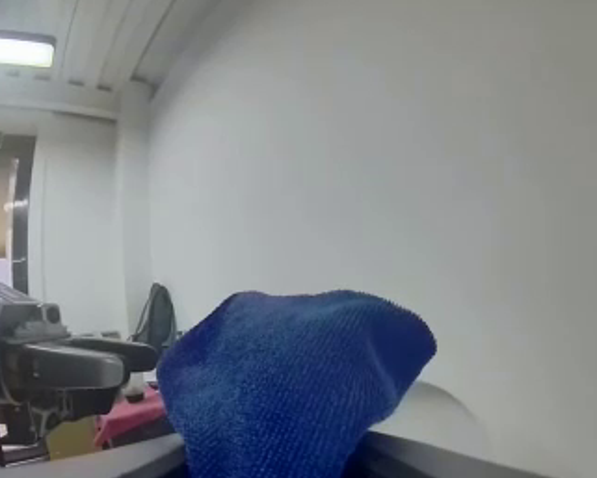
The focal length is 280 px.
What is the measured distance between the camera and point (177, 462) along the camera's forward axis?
6.0 cm

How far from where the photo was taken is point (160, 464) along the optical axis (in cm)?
5.6

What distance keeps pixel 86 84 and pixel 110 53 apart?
14.15 inches

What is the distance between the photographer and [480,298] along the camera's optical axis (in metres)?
0.401

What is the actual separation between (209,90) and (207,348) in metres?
1.249

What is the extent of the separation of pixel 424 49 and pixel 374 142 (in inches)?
8.62

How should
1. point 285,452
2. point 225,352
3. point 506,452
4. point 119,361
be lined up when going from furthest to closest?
point 506,452 → point 119,361 → point 225,352 → point 285,452

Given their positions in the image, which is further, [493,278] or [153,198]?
[153,198]

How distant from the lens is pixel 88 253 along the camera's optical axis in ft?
4.881

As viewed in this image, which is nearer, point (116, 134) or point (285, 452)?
point (285, 452)

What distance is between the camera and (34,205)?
1319mm

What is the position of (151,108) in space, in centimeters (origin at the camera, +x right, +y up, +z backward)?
(-94.8, 88.5, -165.6)

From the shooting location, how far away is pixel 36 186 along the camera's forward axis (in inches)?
52.57

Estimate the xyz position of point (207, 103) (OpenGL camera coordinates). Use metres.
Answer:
(-0.369, 0.574, -1.093)

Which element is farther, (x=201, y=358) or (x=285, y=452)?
(x=201, y=358)

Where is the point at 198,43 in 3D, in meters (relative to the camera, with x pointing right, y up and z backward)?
(-0.479, 0.993, -1.231)

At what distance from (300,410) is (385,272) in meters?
0.480

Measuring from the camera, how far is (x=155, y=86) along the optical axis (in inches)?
66.32

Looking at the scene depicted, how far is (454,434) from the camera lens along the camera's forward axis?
0.335 m

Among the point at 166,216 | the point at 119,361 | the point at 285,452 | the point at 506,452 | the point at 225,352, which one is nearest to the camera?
the point at 285,452

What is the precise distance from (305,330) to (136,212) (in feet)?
5.675

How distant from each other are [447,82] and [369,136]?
184 mm

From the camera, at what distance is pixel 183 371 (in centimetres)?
8.9
